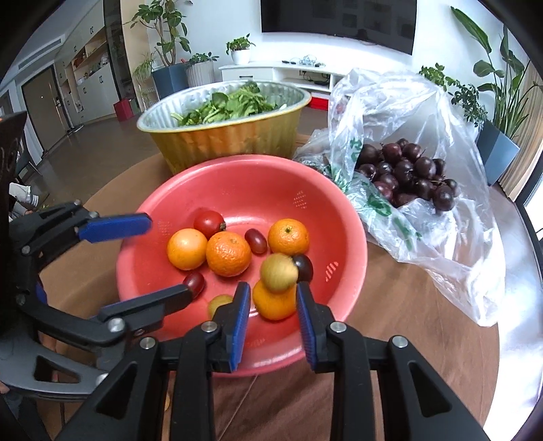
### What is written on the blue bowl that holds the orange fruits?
The bowl holding the orange fruits is pinkish-red, not blue, and no writing can be seen on it.

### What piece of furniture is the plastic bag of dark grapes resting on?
A brown table

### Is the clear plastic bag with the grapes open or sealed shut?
The plastic bag is open, with the grapes showing.

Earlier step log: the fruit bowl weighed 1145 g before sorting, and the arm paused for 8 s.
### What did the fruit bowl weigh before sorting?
1145 g

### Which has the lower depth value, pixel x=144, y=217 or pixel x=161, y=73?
pixel x=144, y=217

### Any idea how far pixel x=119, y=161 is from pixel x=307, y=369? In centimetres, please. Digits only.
184.4

